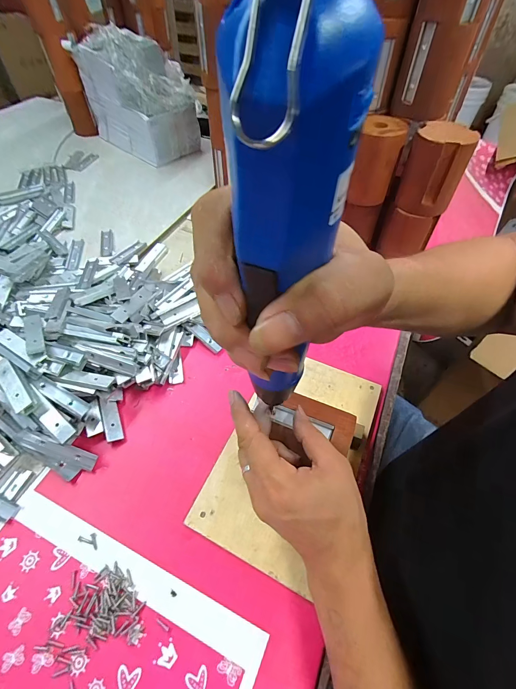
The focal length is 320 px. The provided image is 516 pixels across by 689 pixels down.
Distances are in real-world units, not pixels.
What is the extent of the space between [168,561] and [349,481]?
0.654 feet

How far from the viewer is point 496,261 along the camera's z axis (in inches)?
10.47

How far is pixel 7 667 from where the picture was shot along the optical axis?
10.41 inches

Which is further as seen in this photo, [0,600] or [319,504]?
[0,600]

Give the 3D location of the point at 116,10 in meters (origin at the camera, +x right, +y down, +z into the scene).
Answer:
(-0.472, -1.111, 1.066)

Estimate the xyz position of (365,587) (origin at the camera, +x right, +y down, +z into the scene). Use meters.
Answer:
(0.074, 0.166, 0.219)

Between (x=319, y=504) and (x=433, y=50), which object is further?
(x=433, y=50)

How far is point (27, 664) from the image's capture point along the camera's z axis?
0.265 m

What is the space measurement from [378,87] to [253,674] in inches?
28.95

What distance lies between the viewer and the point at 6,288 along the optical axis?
0.492 m

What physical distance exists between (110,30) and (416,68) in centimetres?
64.6

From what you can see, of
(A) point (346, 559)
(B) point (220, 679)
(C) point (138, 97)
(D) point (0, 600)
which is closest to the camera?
(A) point (346, 559)

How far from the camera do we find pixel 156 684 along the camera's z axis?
258 mm

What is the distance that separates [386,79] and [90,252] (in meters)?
0.559

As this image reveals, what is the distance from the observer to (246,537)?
1.026 feet

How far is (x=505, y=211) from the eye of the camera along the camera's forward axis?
2.974 ft

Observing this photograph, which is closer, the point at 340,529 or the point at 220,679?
the point at 340,529

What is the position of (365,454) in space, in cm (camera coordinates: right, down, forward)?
(12.4, 12.7, 36.9)

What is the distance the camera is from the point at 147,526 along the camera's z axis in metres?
0.328

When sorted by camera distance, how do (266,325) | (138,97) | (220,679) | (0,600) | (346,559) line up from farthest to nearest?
(138,97) > (0,600) > (220,679) > (346,559) > (266,325)

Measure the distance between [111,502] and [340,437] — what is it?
0.251m

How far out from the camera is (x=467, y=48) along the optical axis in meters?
0.430

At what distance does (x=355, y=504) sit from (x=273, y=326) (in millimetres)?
187
